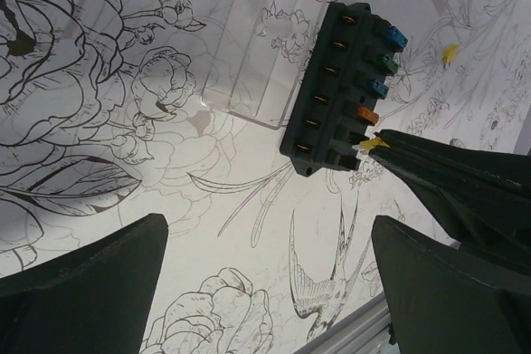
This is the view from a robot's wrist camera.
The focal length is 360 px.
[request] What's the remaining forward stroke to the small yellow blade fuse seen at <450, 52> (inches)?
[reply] It's 8.7 inches.
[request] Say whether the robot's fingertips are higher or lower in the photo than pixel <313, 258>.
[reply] In the photo, the robot's fingertips appear higher than pixel <313, 258>.
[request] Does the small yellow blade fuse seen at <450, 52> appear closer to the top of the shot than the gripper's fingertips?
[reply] Yes.
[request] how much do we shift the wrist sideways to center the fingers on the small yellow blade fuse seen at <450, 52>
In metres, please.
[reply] Roughly 0.174 metres right.
